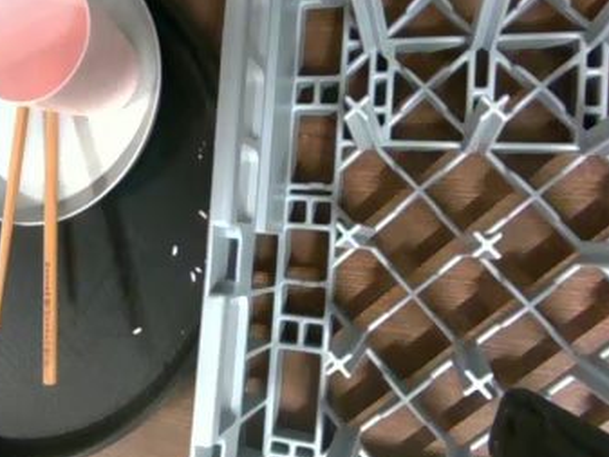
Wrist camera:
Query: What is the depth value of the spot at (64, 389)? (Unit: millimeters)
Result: 373 millimetres
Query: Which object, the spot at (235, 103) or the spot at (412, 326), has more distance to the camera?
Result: the spot at (412, 326)
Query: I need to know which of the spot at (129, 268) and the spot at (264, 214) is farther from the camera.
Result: the spot at (129, 268)
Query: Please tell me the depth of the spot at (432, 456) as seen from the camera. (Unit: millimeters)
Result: 329 millimetres
